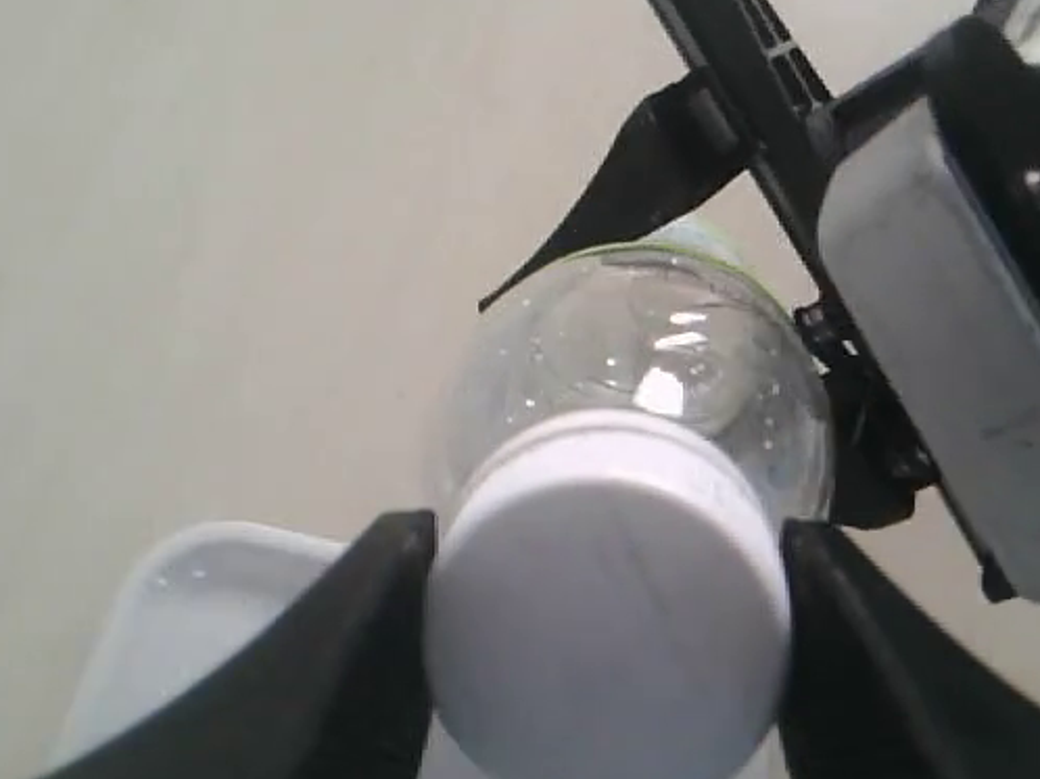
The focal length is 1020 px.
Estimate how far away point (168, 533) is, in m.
0.312
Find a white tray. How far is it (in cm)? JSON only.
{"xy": [203, 594], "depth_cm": 30.5}
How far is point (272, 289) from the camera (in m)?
0.338
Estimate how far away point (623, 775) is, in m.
0.097
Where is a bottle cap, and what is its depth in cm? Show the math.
Pixel: (606, 564)
Edges: (427, 614), (788, 614)
Span in the image = 788 - 427 = 361 px
Physical span: about 3.7 cm
Distance from the camera = focal length * physical span / span in the image = 1020 * 3.7 / 361 = 10.5 cm
